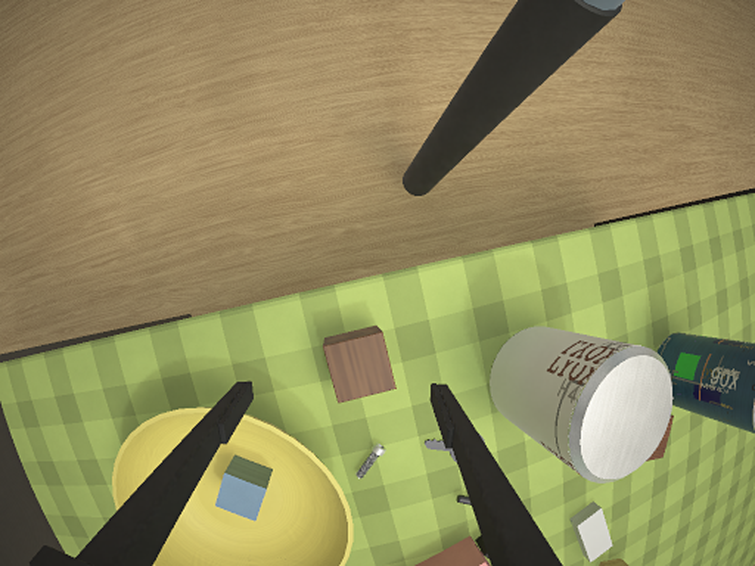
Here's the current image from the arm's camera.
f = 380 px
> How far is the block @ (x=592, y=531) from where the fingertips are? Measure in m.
Something like 0.304 meters.
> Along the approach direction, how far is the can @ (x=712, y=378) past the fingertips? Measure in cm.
5.8 centimeters.
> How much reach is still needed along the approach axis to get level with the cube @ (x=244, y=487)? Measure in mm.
Approx. 62 millimeters.
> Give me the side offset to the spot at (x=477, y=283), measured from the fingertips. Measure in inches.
Just about 3.3 inches right.
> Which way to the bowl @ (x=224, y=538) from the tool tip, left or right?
My answer: left.
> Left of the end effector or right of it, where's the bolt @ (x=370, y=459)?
Confirmed: right.
